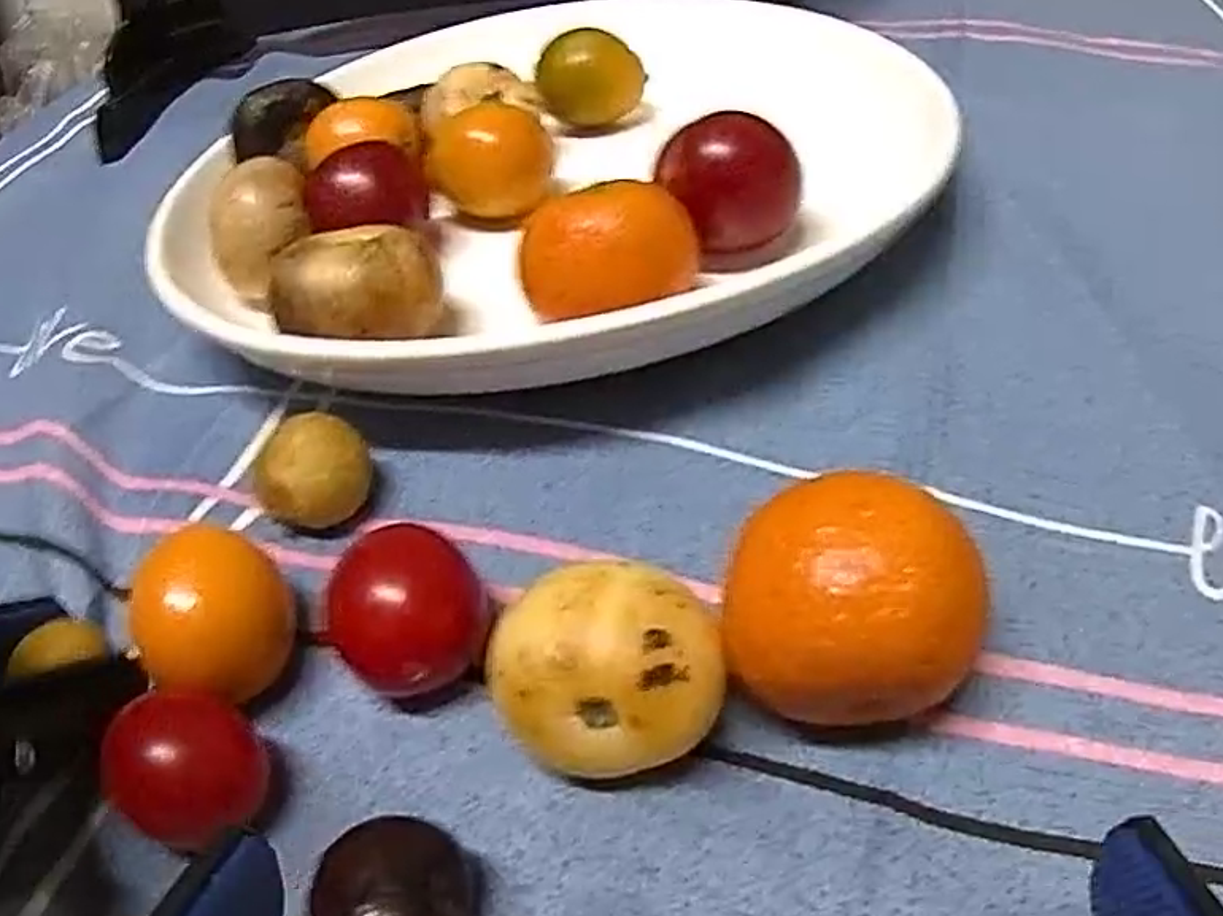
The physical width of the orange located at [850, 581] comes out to 4 cm.
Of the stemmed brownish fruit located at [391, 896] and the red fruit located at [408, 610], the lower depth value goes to the stemmed brownish fruit.
